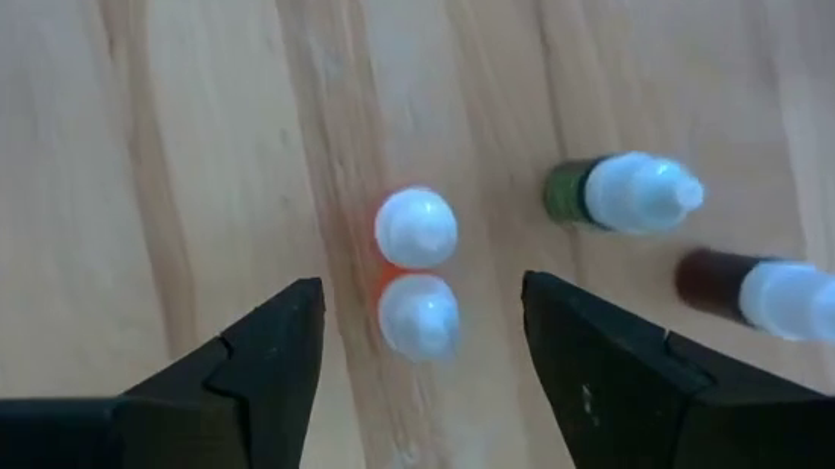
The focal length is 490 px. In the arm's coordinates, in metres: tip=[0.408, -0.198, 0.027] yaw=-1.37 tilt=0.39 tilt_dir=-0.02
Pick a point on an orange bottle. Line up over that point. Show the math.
Orange bottle: pixel (415, 231)
Going straight down, the gripper lands at: (419, 287)
Gap right in the image ≈ -0.003 m
Gap up in the image ≈ 0.013 m
Image right, in the arm's axes = (cos(yaw), sin(yaw)) = (cos(-1.37), sin(-1.37)) = (0.199, -0.980)
Image up, in the arm's axes = (-sin(yaw), cos(yaw)) = (0.980, 0.199)
Move = gap right × image right + gap up × image up = -0.003 × (0.199, -0.980) + 0.013 × (0.980, 0.199) = (0.012, 0.006) m
New position = tip + move = (0.408, -0.198) + (0.012, 0.006) = (0.420, -0.192) m
Length of the move = √(0.012² + 0.006²) = 0.013 m
Already lined up (within 0.02 m)? 0.013 < 0.02, so yes
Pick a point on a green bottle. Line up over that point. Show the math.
Green bottle: pixel (598, 195)
Going straight down, the gripper lands at: (419, 287)
Gap right in the image ≈ 0.040 m
Gap up in the image ≈ 0.020 m
Image right, in the arm's axes = (cos(yaw), sin(yaw)) = (cos(-1.37), sin(-1.37)) = (0.199, -0.980)
Image up, in the arm's axes = (-sin(yaw), cos(yaw)) = (0.980, 0.199)
Move = gap right × image right + gap up × image up = 0.040 × (0.199, -0.980) + 0.020 × (0.980, 0.199) = (0.028, -0.035) m
New position = tip + move = (0.408, -0.198) + (0.028, -0.035) = (0.436, -0.233) m
Length of the move = √(0.028² + (-0.035)²) = 0.045 m
Already lined up (within 0.02 m)? 0.045 ≥ 0.02, so no
